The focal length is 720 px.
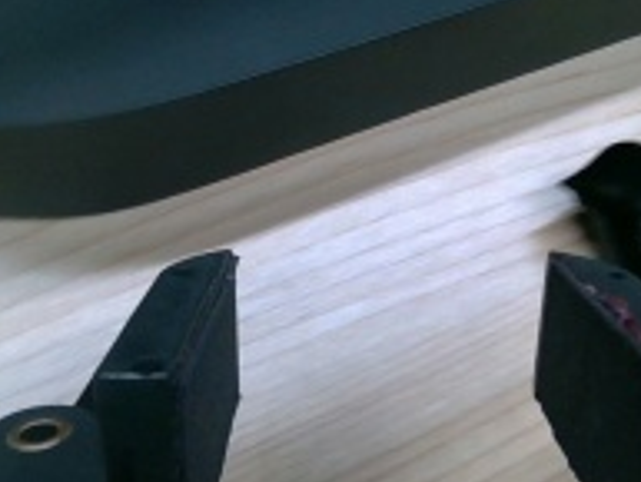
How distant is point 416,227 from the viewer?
5.84 inches

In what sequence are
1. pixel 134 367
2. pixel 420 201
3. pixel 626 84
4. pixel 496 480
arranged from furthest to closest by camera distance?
pixel 626 84 → pixel 420 201 → pixel 496 480 → pixel 134 367

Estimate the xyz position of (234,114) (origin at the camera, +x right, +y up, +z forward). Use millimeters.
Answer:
(-16, 23, 131)

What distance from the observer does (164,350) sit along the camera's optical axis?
7.4 cm

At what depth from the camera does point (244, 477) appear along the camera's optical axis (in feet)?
0.398

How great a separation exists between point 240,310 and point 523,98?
0.083 m

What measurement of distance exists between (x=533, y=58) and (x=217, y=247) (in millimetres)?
84

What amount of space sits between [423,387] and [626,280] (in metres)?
0.052

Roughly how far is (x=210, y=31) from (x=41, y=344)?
80mm

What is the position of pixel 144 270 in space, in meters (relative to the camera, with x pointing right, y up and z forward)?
(-0.034, -0.006, 0.139)

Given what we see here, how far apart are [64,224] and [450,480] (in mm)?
88

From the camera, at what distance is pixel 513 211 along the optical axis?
152 millimetres

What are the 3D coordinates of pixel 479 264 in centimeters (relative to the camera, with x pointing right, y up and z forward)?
(3.2, -0.5, 14.5)

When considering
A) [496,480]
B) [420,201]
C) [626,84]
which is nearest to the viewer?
[496,480]

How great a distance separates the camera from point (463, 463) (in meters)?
0.125

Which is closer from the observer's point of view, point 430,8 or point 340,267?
point 340,267

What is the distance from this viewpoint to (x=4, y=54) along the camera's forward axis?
159 millimetres

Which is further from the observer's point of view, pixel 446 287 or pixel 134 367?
pixel 446 287

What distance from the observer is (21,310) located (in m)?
0.133

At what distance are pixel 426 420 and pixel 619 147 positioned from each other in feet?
0.232

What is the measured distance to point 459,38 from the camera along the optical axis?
144mm

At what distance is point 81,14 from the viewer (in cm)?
16.6

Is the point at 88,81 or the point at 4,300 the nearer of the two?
the point at 4,300
